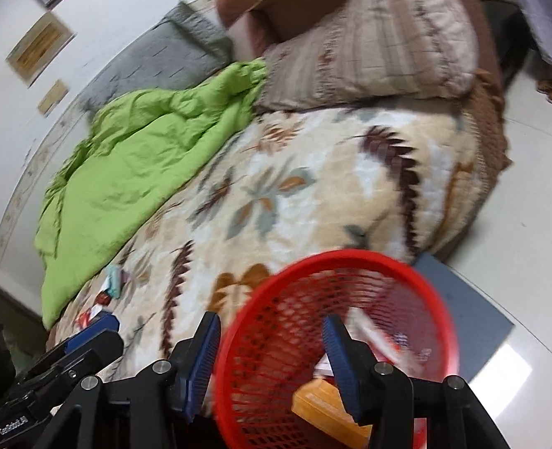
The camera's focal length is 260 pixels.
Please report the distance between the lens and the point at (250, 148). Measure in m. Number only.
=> 0.568
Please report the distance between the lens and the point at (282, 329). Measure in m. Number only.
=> 0.268
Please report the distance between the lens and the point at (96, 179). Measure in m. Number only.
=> 0.778
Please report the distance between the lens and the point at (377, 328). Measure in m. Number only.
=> 0.242
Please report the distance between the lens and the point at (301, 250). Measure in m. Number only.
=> 0.285
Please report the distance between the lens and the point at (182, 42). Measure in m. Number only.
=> 0.801
